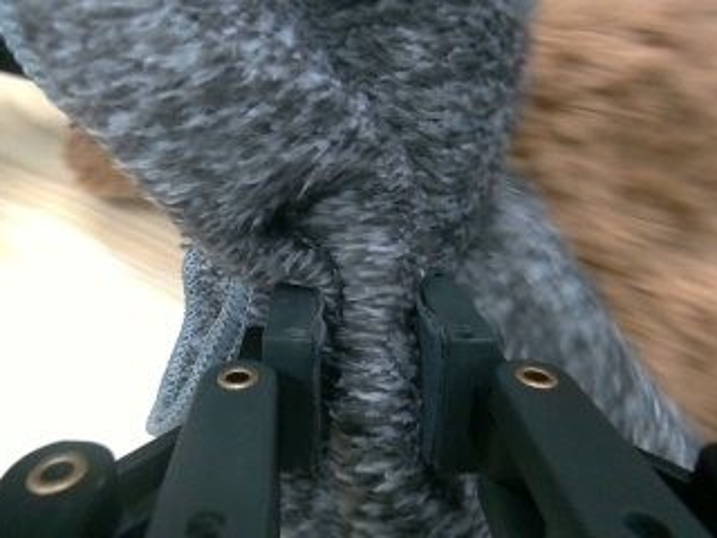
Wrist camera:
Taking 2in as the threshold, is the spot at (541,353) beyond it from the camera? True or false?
True
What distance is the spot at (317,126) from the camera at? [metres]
0.077m
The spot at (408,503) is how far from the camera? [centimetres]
8.5cm
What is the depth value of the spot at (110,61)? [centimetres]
6.5cm
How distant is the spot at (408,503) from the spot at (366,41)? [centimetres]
7.8cm
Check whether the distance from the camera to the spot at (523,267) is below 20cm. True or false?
True
